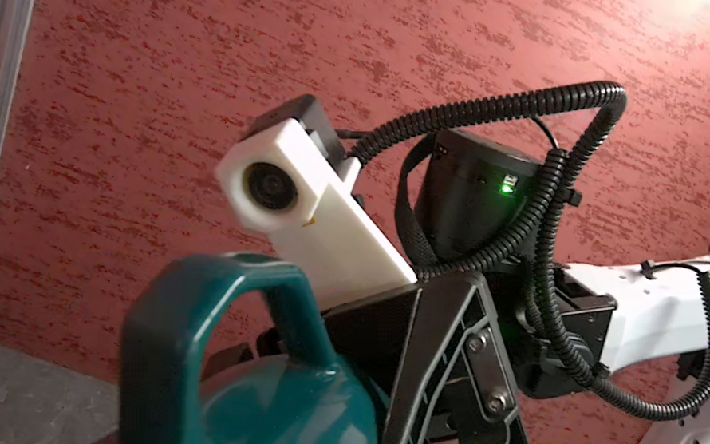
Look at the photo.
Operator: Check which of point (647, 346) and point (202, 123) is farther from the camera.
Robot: Point (202, 123)
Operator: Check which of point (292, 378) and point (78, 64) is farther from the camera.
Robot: Point (78, 64)
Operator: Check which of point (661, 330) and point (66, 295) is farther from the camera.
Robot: Point (66, 295)
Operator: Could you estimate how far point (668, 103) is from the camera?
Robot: About 69.3 cm
